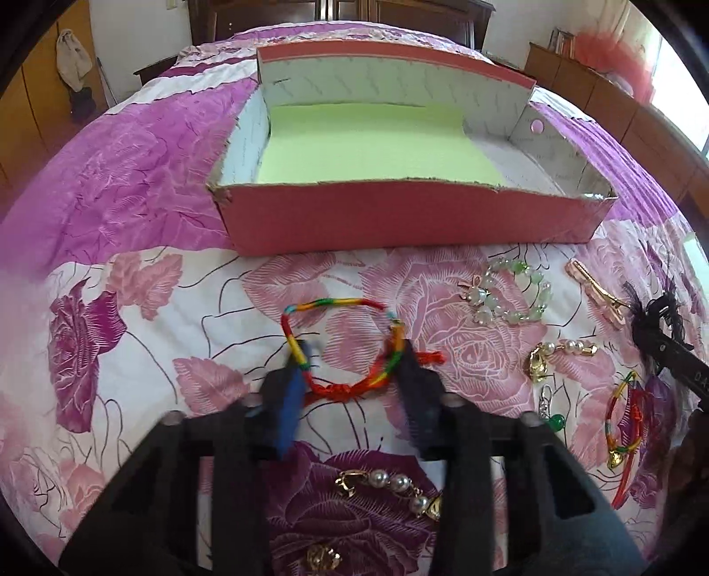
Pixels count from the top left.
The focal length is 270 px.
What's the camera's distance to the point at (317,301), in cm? ~12.2 cm
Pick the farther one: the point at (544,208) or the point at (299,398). The point at (544,208)
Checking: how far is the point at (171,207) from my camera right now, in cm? ~15.3 cm
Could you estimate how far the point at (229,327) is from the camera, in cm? ~11.3 cm
